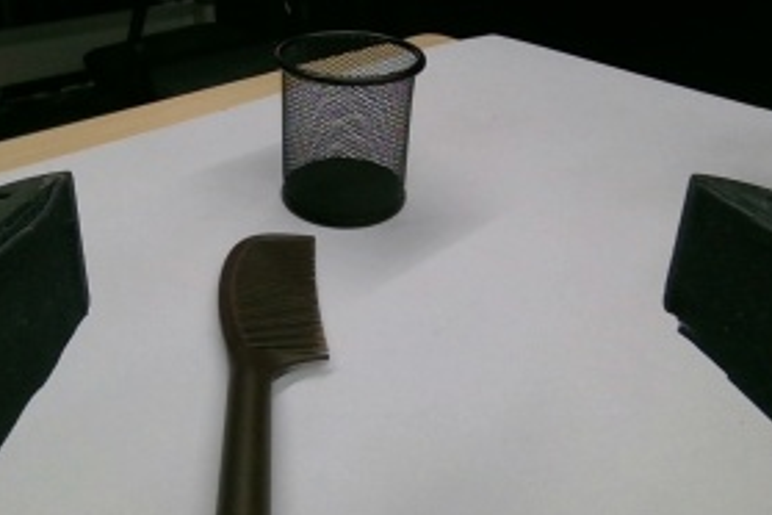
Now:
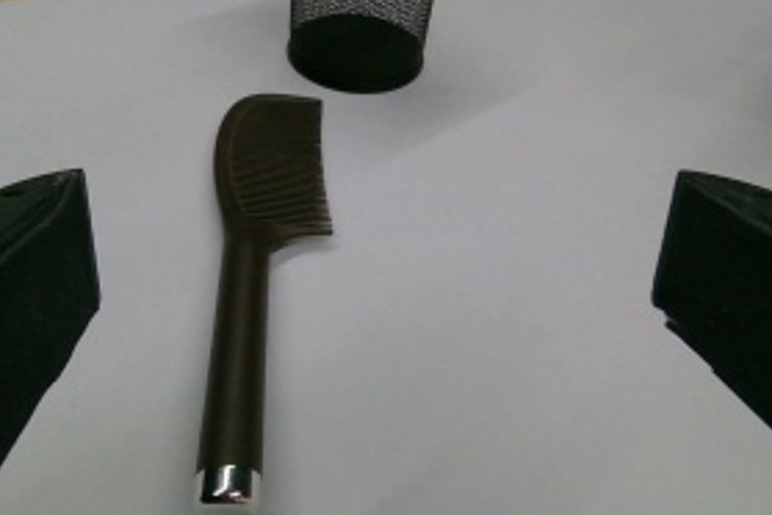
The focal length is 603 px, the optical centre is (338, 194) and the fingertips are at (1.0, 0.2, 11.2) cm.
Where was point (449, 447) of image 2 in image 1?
out of view
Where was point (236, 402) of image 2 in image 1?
out of view
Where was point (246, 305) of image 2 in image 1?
[251, 430]
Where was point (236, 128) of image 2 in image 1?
[237, 267]
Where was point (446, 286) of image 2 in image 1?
[440, 400]
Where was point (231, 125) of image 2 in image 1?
[232, 265]
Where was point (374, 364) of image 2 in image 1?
[375, 480]
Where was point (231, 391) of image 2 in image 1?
[240, 510]
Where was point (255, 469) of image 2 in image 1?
out of view
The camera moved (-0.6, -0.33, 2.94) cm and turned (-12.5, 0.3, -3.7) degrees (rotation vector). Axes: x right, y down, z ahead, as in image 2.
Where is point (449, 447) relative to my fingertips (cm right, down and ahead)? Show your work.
In image 1: out of view, so can't triangulate
Depth ≈ 19.6 cm
Right of the camera = (x − centre x) × depth ÷ focal length = (449 − 338) × 19.6 ÷ 603 = 3.6 cm
Down from the camera = (y − centre y) × depth ÷ focal length = (447 − 194) × 19.6 ÷ 603 = 8.2 cm
Offset = (right, down, depth) − fingertips = (3.6, 8.2, 19.6) − (1.0, 0.2, 11.2) = (2.6, 8.0, 8.4) cm
Between the fingers? no
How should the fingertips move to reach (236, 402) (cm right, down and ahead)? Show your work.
In image 1: out of view, so can't triangulate
Depth ≈ 18.2 cm
Right of the camera = (x − centre x) × depth ÷ focal length = (236 − 338) × 18.2 ÷ 603 = -3.1 cm
Down from the camera = (y − centre y) × depth ÷ focal length = (402 − 194) × 18.2 ÷ 603 = 6.3 cm
Offset = (right, down, depth) − fingertips = (-3.1, 6.3, 18.2) − (1.0, 0.2, 11.2) = (-4.1, 6.1, 7.0) cm
Between the fingers? no
